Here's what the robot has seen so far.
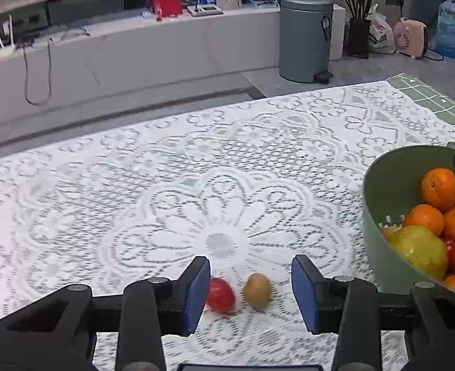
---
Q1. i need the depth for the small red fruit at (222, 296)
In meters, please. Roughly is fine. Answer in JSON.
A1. {"estimate_m": 0.29}

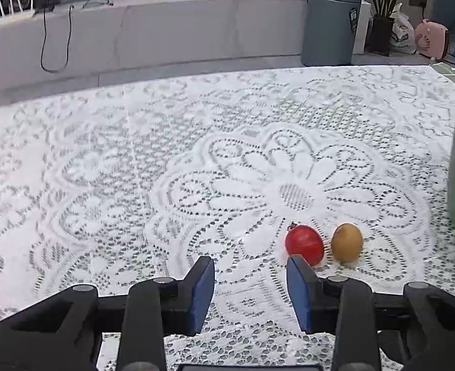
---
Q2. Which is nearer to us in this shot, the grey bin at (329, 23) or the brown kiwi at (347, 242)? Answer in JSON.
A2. {"estimate": "brown kiwi"}

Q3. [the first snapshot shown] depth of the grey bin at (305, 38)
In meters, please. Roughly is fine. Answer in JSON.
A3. {"estimate_m": 1.57}

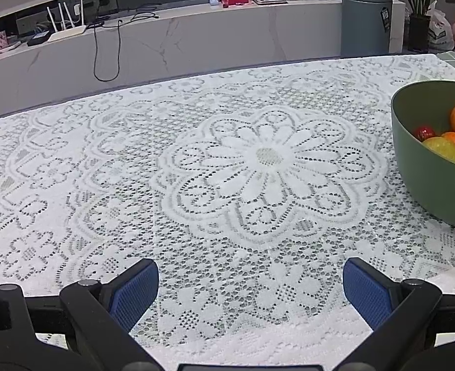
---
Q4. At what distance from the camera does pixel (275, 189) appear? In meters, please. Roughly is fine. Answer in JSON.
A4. {"estimate_m": 0.36}

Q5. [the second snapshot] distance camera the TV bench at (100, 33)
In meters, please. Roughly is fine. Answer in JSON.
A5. {"estimate_m": 1.46}

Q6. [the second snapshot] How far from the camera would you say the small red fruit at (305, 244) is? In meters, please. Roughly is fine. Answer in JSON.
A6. {"estimate_m": 0.25}

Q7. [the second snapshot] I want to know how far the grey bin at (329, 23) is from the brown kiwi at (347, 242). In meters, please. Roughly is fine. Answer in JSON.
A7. {"estimate_m": 1.52}

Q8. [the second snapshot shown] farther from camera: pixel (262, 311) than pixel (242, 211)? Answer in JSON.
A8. {"estimate": false}

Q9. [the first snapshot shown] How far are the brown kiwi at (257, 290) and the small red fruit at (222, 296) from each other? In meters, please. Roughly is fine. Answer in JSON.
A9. {"estimate_m": 0.03}

